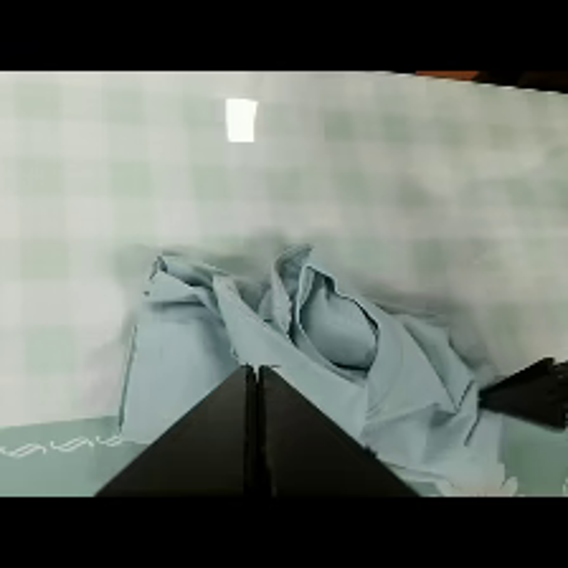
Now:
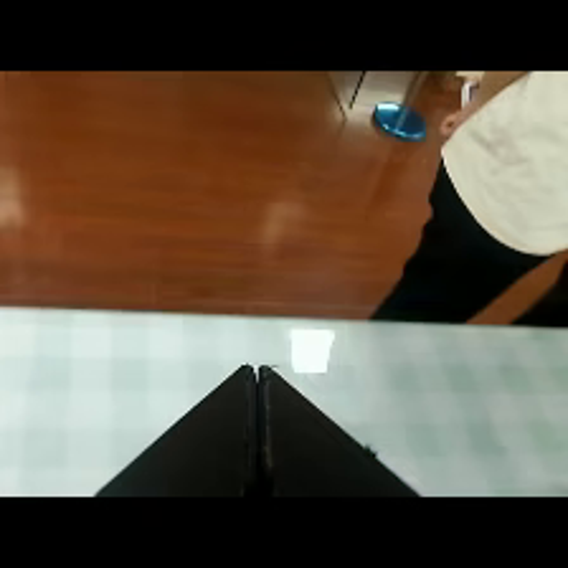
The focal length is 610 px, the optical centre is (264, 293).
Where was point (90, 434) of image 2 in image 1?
out of view
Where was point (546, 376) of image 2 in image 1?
[480, 134]
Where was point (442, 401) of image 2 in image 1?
[374, 153]
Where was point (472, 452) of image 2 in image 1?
[397, 204]
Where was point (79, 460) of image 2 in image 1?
out of view
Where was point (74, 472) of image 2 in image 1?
out of view
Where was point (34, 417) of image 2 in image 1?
out of view
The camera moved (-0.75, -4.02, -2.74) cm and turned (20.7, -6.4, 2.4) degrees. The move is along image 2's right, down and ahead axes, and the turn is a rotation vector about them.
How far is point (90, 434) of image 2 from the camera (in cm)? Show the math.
Match in image 1: out of view, so can't triangulate
Depth ≈ 57.1 cm
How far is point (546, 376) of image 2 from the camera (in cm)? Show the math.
Match in image 1: (480, 134)
Lens distortion: small
Corrected for the turn = (480, 134) rotated by (-20.7, 6.4, -2.4) degrees = (550, 346)
Shift in y = 346 − 376 = -30 px
Pixels from centre = 346 − 293 = 53 px
Depth = (focal length × move down − pixels from centre × move ahead) ÷ shift = (610 × (-4.02) − 53 × (-2.74)) ÷ (-30) = (-2452.2 − (-145.22)) ÷ (-30) = -2306.98 ÷ (-30) = 76.9 cm
